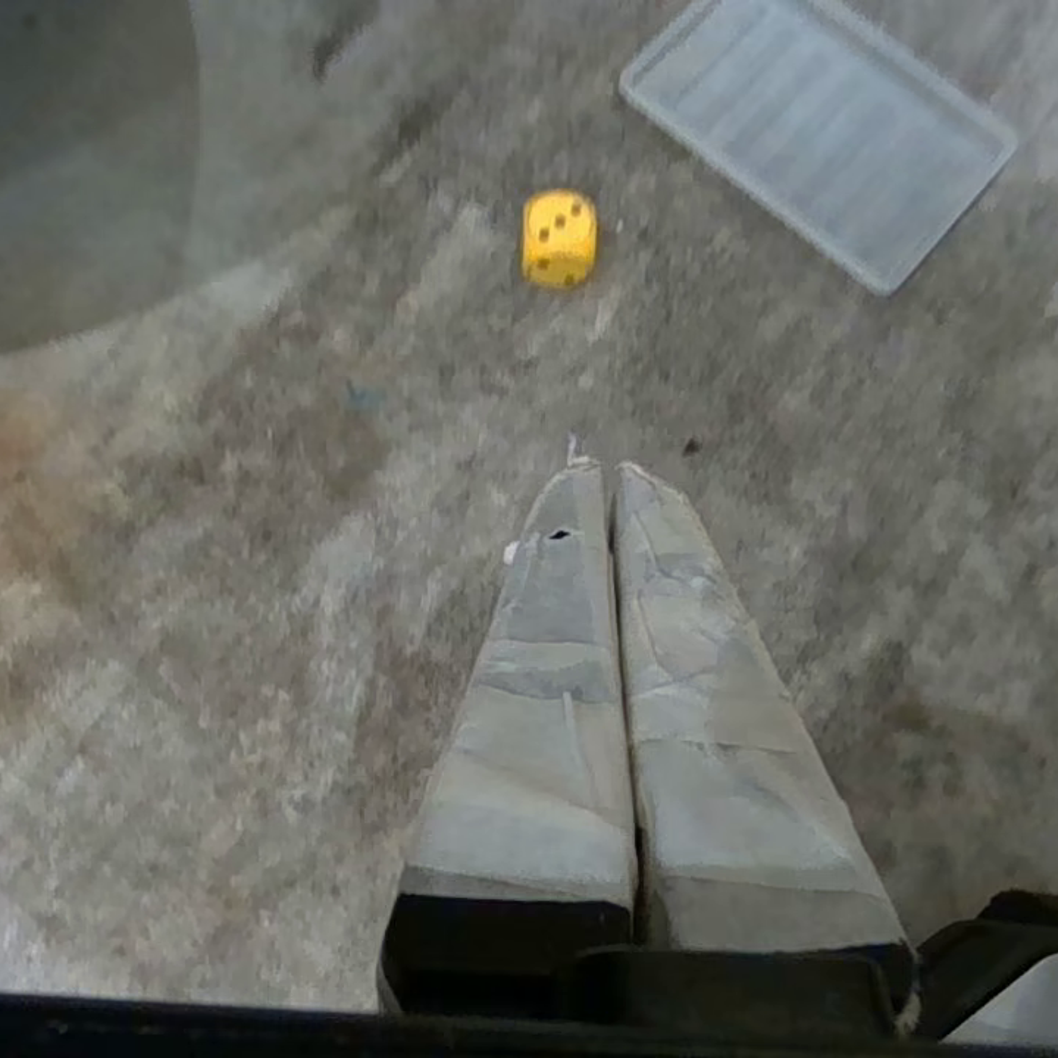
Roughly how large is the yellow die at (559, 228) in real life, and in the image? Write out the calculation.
Physical size ≈ 6.5 cm
Endpoints: (559, 190), (559, 287)
Size in pixels = 287 − 190 = 97 px
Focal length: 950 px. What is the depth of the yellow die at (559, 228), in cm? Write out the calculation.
Depth = focal length × physical size ÷ size in pixels = 950 × 6.5 ÷ 97 = 63.7 cm
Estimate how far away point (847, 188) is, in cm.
71.9
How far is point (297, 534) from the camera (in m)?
0.645
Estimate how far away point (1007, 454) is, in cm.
67.9
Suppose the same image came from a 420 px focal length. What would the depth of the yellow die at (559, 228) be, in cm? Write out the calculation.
Depth = focal length × physical size ÷ size in pixels = 420 × 6.5 ÷ 97 = 28.1 cm
